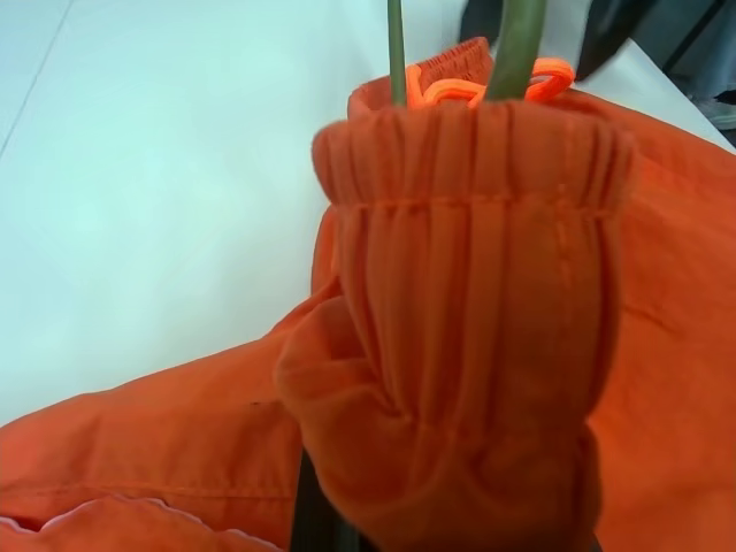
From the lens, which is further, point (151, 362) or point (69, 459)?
point (151, 362)

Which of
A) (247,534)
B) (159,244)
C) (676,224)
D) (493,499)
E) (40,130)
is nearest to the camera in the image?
(493,499)

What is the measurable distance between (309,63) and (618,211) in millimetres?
259

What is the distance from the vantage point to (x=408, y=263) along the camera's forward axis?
0.205 feet

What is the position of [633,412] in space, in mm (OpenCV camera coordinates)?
(71, 36, 122)

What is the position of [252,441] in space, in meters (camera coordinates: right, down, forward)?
(-0.029, 0.041, 0.114)

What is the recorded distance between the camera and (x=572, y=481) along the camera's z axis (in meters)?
0.062

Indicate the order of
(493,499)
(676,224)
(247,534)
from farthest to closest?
(676,224) > (247,534) > (493,499)

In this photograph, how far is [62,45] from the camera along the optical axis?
0.353 meters

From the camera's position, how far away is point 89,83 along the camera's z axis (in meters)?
0.310

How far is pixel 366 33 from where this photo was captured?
0.946ft

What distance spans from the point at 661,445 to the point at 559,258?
87 millimetres

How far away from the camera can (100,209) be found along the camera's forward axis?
0.753 ft

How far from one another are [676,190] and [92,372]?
0.720 feet

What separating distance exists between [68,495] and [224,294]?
87 millimetres

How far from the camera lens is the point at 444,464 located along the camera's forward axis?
0.060m

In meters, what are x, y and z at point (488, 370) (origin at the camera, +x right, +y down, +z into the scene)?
(0.016, 0.012, 0.062)

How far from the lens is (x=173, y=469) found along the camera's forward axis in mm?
116

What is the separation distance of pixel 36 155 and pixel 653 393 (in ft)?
1.086

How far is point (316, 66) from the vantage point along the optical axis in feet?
0.905

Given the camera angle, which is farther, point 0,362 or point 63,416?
point 0,362

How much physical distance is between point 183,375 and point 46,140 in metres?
0.234

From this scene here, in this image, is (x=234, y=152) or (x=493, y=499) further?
(x=234, y=152)
